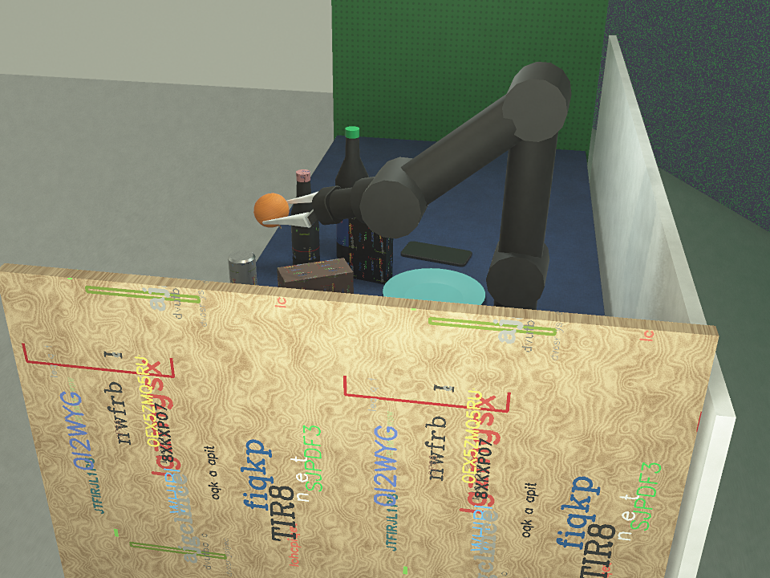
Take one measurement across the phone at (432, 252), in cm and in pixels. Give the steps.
Actual span ≈ 15.2 cm
Edge pixels: (404, 248), (468, 259)
Apparent span = sqrt((468 - 404)^2 + (259 - 248)^2) = 65 px
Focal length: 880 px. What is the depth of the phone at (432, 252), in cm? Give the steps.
Depth = focal length * actual span / apparent span = 880 * 15.2 / 65 = 205.8 cm
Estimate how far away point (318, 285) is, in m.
1.767
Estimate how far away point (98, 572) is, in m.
1.203
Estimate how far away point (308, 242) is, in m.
1.880
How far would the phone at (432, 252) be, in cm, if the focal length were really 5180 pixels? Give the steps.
Depth = focal length * actual span / apparent span = 5180 * 15.2 / 65 = 1211.3 cm
